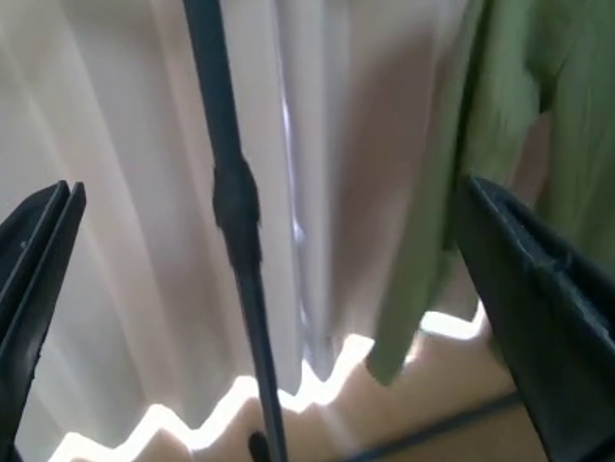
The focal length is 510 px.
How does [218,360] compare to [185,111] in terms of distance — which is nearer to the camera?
[185,111]

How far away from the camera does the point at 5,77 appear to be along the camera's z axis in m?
0.400

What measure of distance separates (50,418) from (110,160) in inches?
18.98

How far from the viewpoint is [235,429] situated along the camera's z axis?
1.009m

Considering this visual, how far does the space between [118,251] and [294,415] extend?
604 millimetres

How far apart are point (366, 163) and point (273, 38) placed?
0.729 ft

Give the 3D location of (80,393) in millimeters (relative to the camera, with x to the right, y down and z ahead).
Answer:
(-342, 247, 731)

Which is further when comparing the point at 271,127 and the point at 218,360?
the point at 218,360

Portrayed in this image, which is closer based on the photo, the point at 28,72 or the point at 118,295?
the point at 28,72

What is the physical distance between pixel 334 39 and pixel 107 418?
0.678m

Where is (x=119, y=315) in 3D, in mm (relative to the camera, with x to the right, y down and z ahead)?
(-252, 113, 655)

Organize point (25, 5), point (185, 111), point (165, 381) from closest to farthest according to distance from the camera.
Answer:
point (25, 5)
point (185, 111)
point (165, 381)

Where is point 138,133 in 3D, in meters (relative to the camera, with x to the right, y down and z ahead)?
(-0.177, -0.102, 0.510)

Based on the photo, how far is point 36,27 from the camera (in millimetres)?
395

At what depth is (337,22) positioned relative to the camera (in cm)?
50.9

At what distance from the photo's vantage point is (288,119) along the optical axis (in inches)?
21.89

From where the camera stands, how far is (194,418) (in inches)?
36.79

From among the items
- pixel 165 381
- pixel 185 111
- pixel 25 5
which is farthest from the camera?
pixel 165 381

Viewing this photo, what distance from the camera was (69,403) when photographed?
0.728 meters

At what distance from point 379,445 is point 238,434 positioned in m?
0.269

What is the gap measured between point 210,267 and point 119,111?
26.5 centimetres

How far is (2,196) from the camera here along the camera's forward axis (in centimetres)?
47.9

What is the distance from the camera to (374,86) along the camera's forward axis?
58.3cm
